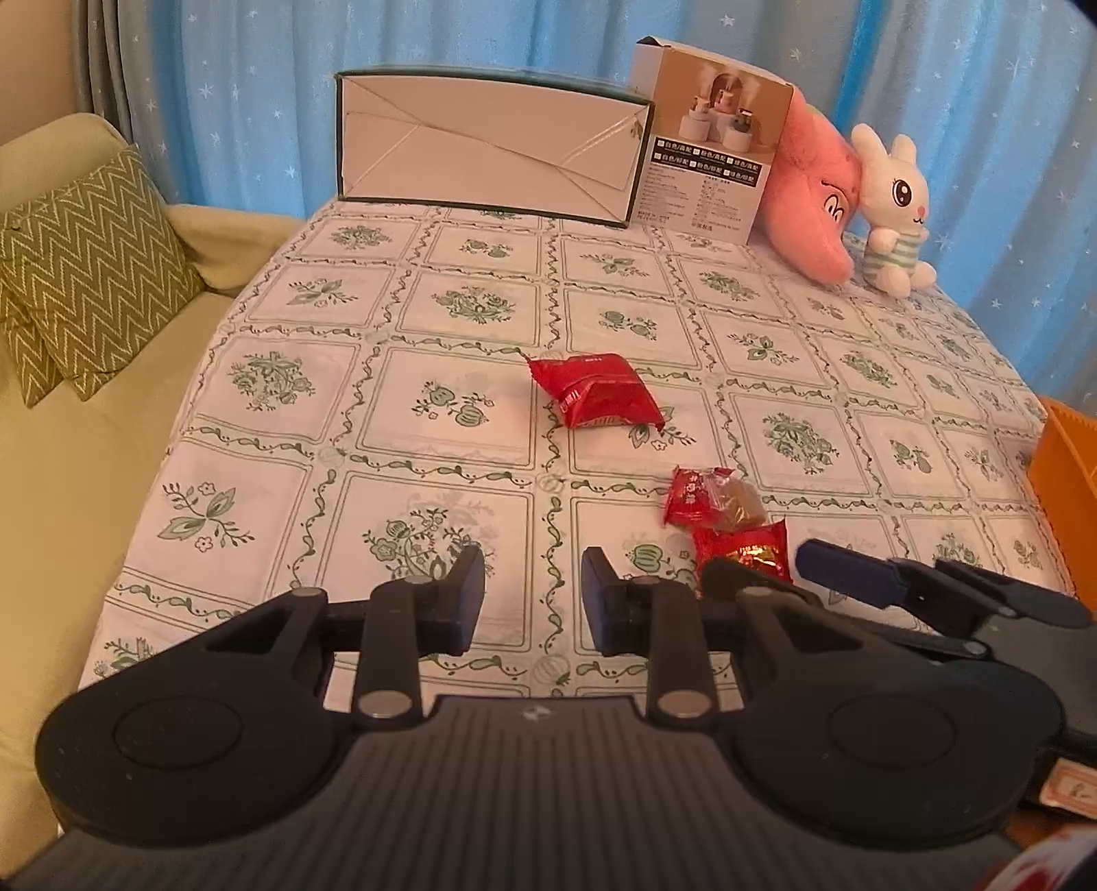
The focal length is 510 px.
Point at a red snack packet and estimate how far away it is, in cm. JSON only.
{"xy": [596, 391], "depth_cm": 24.5}
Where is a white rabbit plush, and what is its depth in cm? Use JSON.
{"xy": [893, 187], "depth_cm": 39.5}
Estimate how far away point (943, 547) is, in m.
0.23
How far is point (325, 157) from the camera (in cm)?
81.9
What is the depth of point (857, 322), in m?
0.40
